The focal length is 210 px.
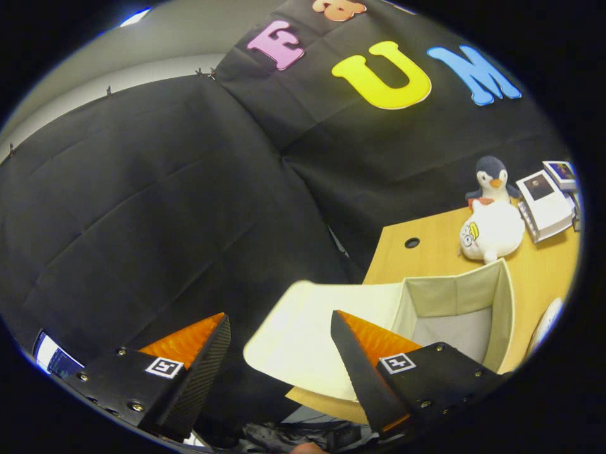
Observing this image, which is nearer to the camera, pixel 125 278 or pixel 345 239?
pixel 125 278

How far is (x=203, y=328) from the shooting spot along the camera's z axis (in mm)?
103

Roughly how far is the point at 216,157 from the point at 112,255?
55.2 cm

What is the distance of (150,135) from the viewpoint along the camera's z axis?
21.00 inches

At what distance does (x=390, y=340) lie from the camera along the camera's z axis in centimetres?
9.4

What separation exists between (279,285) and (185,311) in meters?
0.387

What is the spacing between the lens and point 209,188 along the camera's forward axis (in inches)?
26.63

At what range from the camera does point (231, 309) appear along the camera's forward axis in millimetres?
652

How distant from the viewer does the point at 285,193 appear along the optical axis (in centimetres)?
90.0

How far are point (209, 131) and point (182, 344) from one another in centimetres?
87.1

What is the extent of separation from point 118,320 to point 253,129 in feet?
3.347

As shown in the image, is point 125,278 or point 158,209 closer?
point 125,278

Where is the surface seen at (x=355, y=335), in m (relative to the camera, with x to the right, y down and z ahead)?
(0.033, 0.073, 0.105)

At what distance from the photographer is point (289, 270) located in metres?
0.843

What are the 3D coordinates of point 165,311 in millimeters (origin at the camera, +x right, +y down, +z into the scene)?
(-424, 304, 494)

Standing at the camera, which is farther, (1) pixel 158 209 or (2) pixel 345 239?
(2) pixel 345 239

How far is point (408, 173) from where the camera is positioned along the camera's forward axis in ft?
2.350
